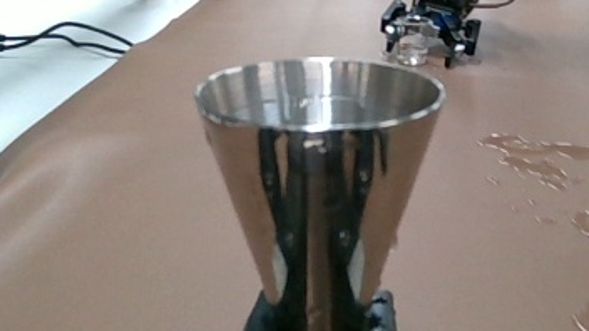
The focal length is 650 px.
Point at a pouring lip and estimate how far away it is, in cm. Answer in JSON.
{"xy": [223, 119], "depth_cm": 9.8}
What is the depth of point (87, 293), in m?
0.43
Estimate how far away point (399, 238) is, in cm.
50.9
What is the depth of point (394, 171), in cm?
10.0
